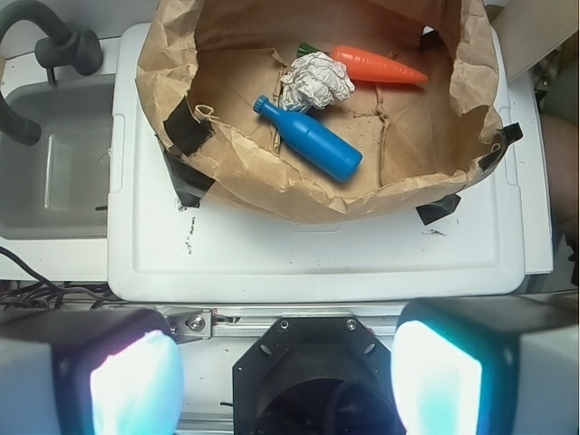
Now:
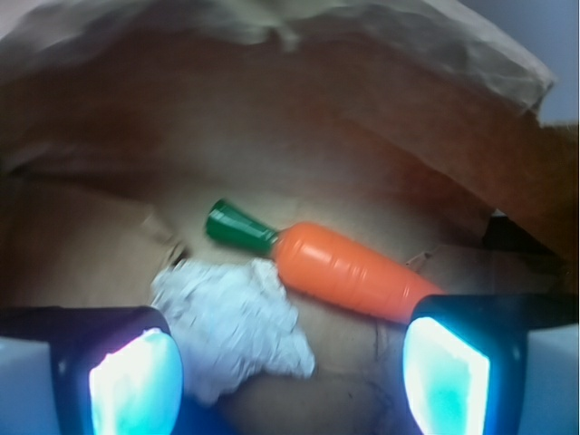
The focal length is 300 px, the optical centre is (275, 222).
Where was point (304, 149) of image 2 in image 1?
[334, 16]
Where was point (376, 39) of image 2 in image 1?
out of view
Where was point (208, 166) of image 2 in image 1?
[289, 32]
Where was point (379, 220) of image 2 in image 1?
[371, 47]
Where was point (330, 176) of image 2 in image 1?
[346, 29]
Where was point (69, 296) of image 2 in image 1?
[237, 100]
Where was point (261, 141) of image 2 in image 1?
[314, 15]
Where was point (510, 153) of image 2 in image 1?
out of view
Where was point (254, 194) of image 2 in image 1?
[312, 43]
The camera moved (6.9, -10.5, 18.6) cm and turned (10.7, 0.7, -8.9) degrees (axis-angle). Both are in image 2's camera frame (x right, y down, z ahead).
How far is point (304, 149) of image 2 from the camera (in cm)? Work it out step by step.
In image 1: (334, 16)
Lens distortion: too large to triangulate
Depth ≈ 13.6 cm
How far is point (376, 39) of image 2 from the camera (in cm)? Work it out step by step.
In image 1: out of view, so can't triangulate
Depth ≈ 6.4 cm
